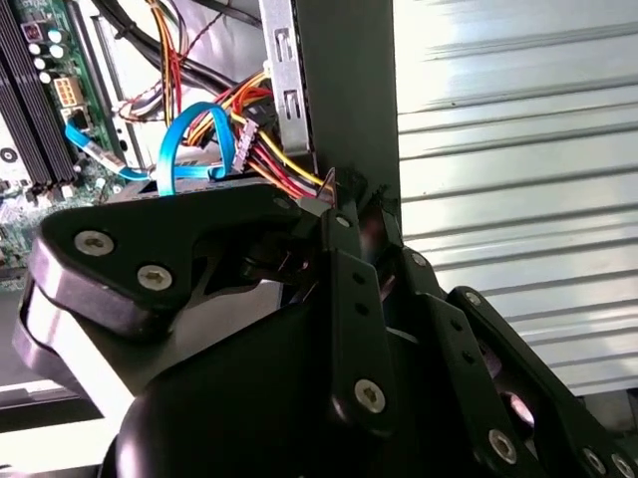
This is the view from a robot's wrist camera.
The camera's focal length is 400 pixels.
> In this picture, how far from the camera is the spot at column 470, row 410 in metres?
~0.072 m
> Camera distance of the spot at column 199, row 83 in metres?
~0.255 m
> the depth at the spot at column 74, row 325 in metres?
~0.070 m
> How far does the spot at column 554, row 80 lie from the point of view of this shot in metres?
~0.331 m
